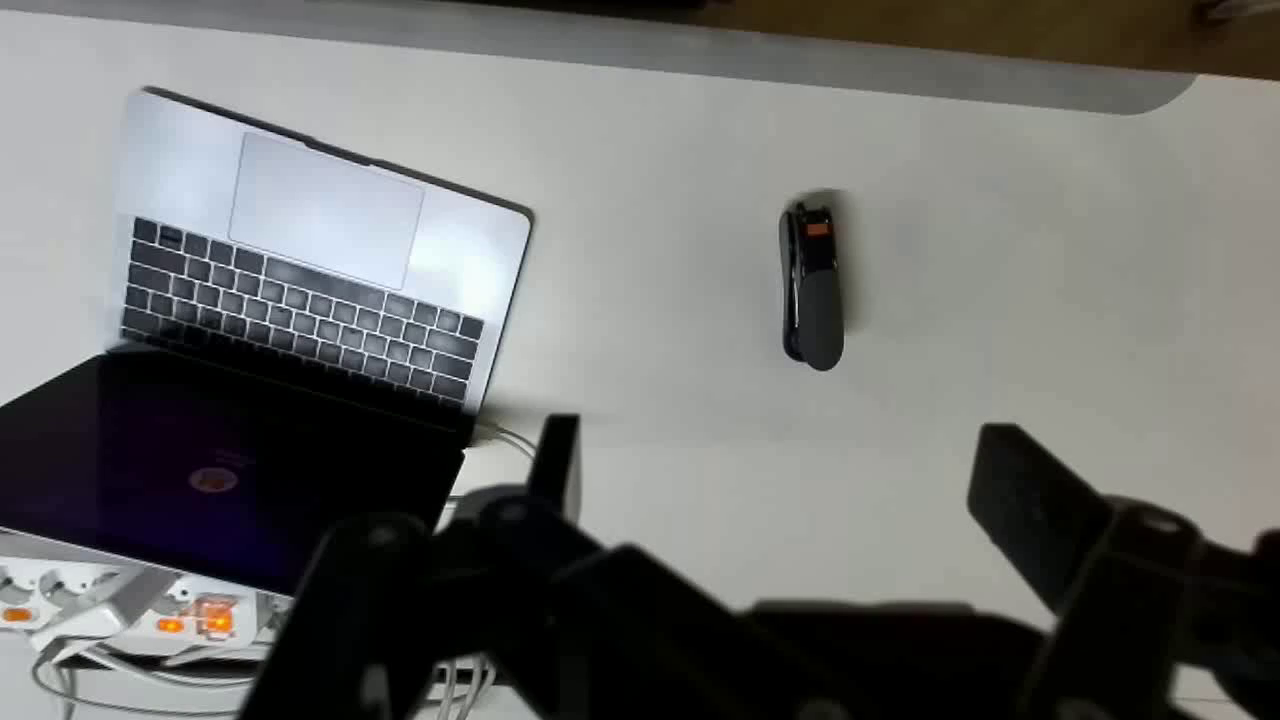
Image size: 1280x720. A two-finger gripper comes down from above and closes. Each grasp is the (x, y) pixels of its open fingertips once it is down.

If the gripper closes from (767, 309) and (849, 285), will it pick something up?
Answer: Yes

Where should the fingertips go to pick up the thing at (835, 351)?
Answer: [[766, 285], [849, 283]]

